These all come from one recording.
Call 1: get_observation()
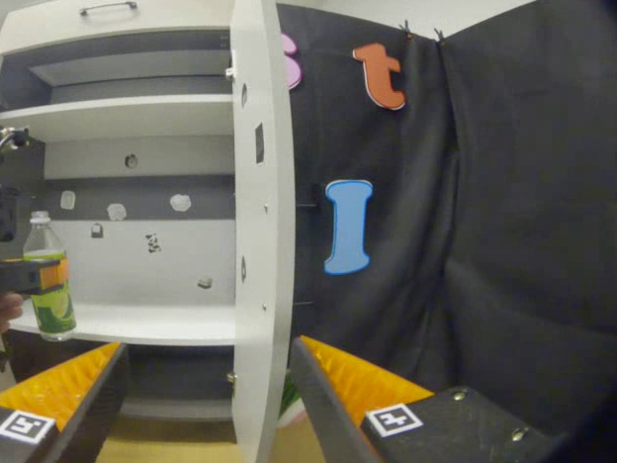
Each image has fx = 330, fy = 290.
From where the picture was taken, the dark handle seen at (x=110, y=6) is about 14.4 inches away.
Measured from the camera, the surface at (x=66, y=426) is 2.2 inches away.
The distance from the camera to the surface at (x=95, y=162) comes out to 23.9 inches.
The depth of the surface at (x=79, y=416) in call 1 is 2.5 inches.
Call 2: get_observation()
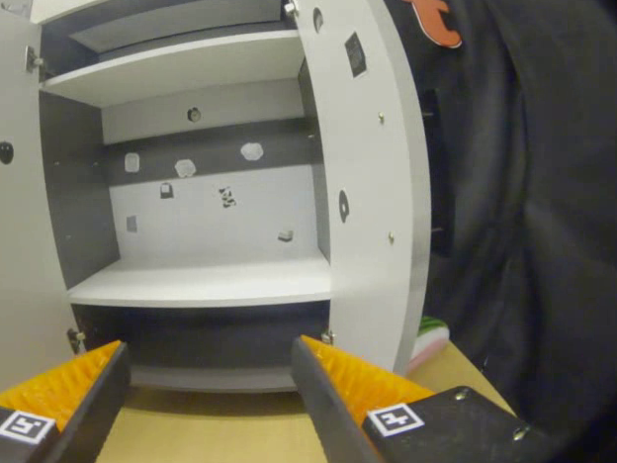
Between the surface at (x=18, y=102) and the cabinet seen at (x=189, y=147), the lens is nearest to the surface at (x=18, y=102).
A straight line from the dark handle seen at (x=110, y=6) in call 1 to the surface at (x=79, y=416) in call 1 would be 27.2 inches long.
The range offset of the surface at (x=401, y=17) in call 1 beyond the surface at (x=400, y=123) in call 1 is 7.1 inches.
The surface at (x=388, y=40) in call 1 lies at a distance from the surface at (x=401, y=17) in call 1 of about 18.2 inches.
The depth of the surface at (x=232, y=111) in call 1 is 20.1 inches.
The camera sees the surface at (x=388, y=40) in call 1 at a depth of 37.9 inches.
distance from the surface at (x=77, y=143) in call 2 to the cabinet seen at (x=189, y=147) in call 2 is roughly 9.9 inches
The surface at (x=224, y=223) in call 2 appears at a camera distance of 28.0 inches.
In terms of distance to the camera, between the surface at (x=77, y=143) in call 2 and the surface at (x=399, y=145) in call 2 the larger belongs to the surface at (x=77, y=143) in call 2.
